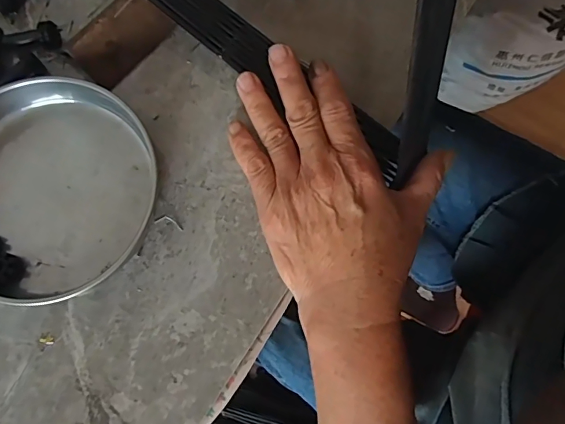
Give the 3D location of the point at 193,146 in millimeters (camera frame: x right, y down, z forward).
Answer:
(-61, -45, 293)

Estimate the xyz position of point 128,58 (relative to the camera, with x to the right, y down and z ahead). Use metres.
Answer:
(-0.107, -0.107, 0.297)

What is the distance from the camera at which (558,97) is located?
48.62 inches

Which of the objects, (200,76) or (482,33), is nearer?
(200,76)

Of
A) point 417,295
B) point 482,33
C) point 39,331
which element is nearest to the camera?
point 39,331

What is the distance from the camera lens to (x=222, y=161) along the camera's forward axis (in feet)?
0.961

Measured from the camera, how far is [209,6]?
0.953ft

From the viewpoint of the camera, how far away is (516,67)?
3.288ft

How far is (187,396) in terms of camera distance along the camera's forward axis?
25.7cm

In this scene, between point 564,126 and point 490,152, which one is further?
point 564,126

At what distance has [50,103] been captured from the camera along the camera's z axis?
0.289 meters

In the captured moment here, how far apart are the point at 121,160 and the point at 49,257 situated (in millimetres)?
78

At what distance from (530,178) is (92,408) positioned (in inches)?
18.23

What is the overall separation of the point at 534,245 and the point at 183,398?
404 mm

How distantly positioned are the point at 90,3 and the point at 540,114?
1.233m

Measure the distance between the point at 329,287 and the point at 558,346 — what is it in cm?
17.6

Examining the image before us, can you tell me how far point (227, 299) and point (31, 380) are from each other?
12.8 centimetres

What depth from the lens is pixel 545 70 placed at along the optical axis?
1.018m

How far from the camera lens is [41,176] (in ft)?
0.928

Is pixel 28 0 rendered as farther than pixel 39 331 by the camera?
Yes

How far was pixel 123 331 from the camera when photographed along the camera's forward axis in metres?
0.265

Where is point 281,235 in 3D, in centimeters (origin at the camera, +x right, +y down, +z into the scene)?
(-0.1, 1.4, 26.1)

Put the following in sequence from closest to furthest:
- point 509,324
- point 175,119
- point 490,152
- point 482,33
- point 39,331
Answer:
point 39,331
point 175,119
point 509,324
point 490,152
point 482,33
